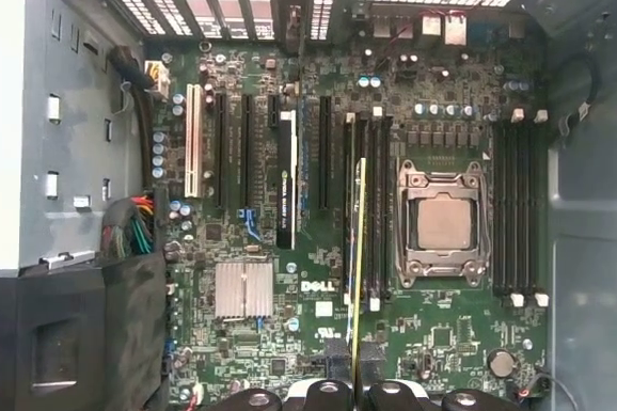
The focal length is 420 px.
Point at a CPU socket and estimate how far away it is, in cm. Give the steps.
Pixel: (446, 222)
Endpoints: (443, 173), (443, 277)
Size in the image = 277 - 173 = 104 px
Actual size: about 8.3 cm
Depth = focal length * actual size / size in the image = 420 * 8.3 / 104 = 33.5 cm
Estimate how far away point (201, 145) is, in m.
0.329
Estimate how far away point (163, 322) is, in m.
0.301
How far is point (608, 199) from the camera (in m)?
0.287
